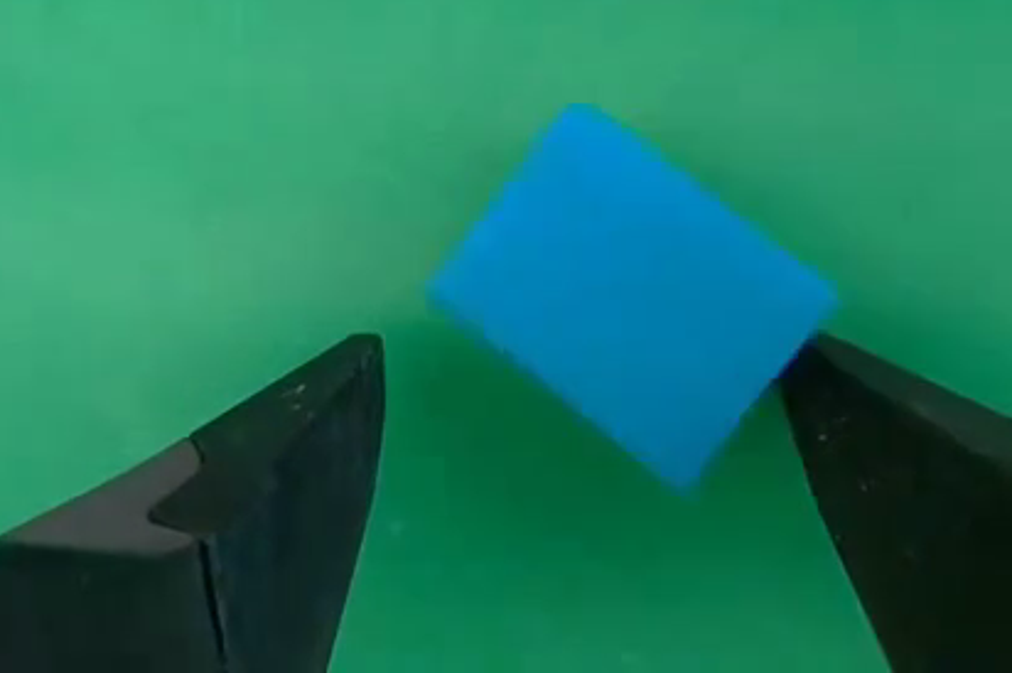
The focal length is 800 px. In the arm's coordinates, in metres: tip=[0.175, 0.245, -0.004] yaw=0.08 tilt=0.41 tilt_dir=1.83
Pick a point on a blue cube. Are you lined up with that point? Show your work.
Blue cube: pixel (627, 291)
Where the gripper would land: (583, 377)
Gap right in the image ≈ 0.005 m
Gap up in the image ≈ 0.012 m
Image right, in the arm's axes = (cos(yaw), sin(yaw)) = (cos(0.08), sin(0.08)) = (0.997, 0.080)
Image up, in the arm's axes = (-sin(yaw), cos(yaw)) = (-0.080, 0.997)
Move = gap right * image right + gap up * image up = 0.005 * (0.997, 0.080) + 0.012 * (-0.080, 0.997) = (0.004, 0.012) m
New position = tip + move = (0.175, 0.245) + (0.004, 0.012) = (0.179, 0.257) m
Length of the move = sqrt(0.004^2 + 0.012^2) = 0.013 m
Lined up (within 0.02 m)? 0.013 < 0.02, so yes
